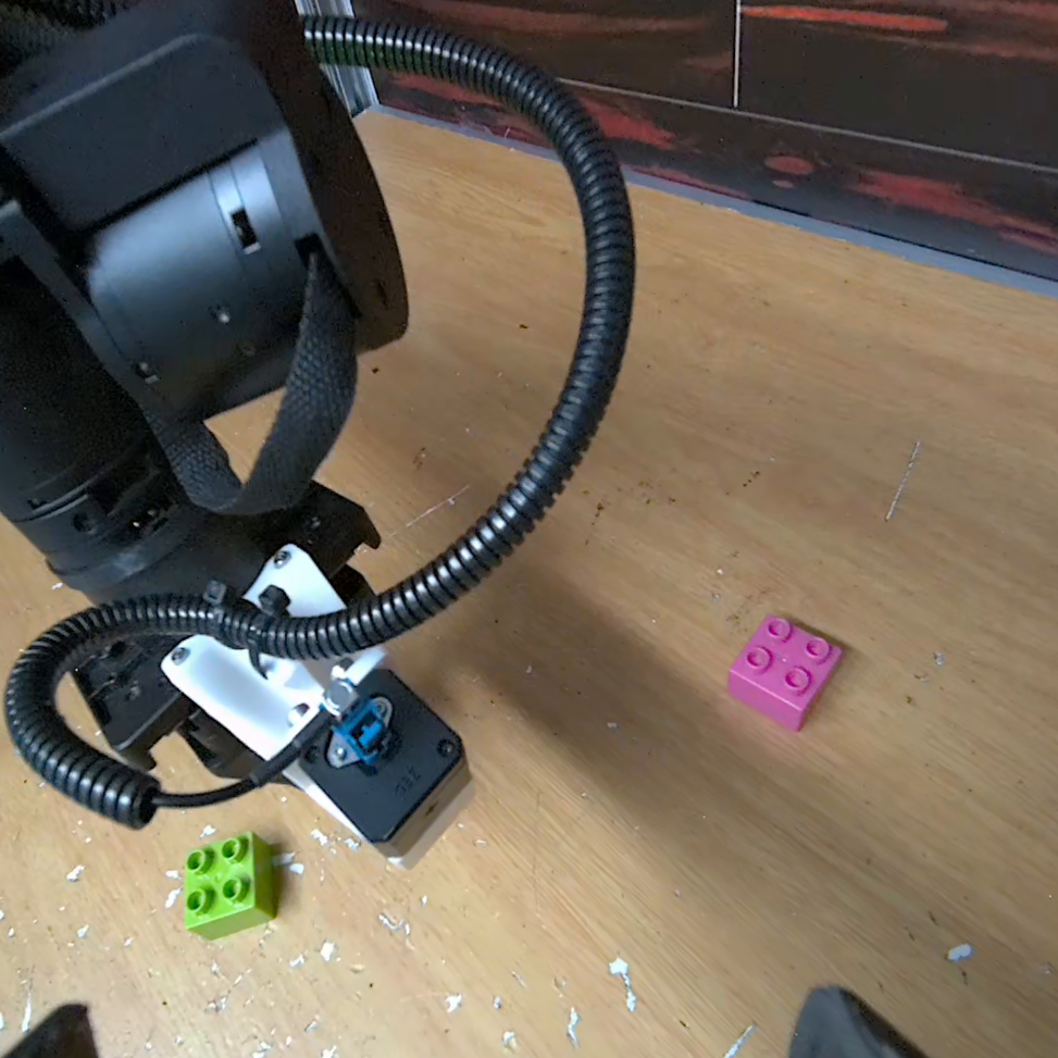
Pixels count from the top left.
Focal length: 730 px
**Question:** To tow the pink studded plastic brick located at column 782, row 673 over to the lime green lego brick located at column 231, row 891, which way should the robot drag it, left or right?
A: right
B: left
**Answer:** B

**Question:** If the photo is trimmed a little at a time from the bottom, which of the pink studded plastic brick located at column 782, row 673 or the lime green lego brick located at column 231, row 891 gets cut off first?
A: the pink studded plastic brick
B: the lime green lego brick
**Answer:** B

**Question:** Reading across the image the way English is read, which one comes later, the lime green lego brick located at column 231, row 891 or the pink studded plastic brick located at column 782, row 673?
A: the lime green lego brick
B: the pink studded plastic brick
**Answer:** B

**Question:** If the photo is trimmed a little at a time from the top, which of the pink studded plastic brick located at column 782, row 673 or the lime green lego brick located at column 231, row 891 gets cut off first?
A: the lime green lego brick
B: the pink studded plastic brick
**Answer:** B

